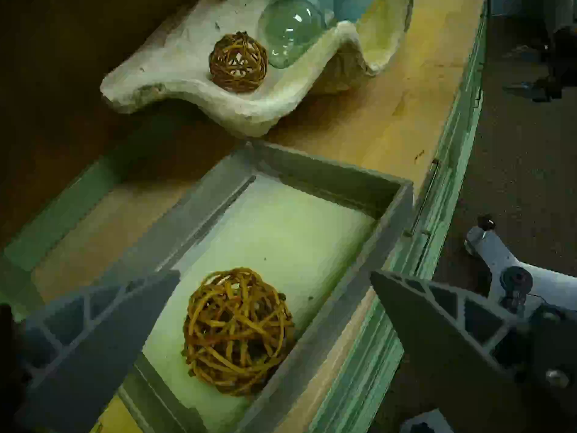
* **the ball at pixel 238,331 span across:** 74 millimetres
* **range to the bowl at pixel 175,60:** 393 millimetres
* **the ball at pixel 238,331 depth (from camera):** 178 millimetres
